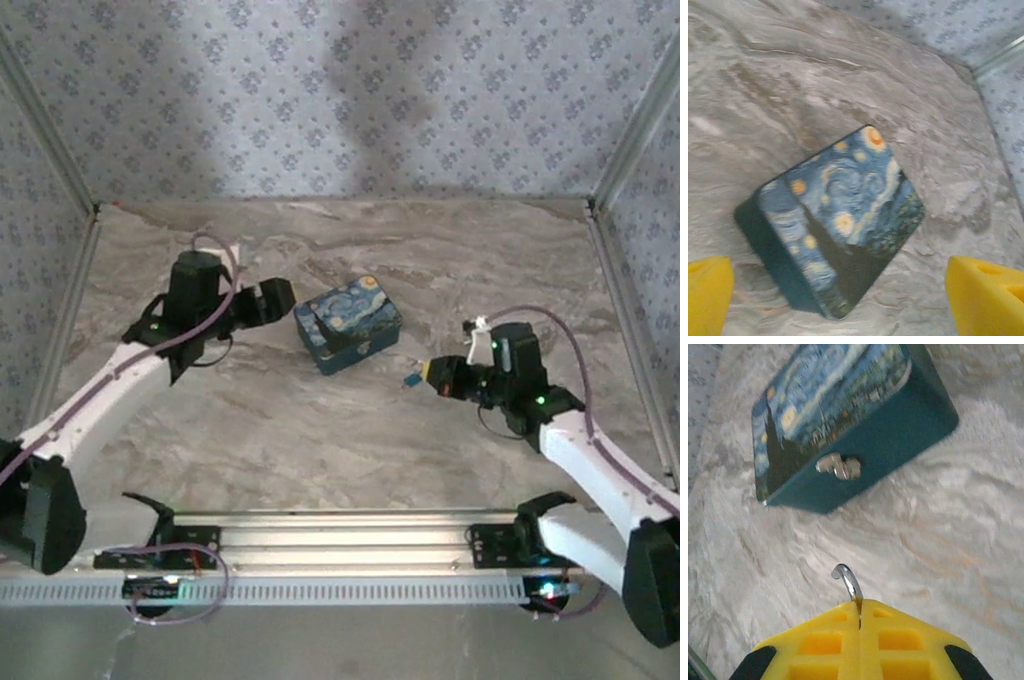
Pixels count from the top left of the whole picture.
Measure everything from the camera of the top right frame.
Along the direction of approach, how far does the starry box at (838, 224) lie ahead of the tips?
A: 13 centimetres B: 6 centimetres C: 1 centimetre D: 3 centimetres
A
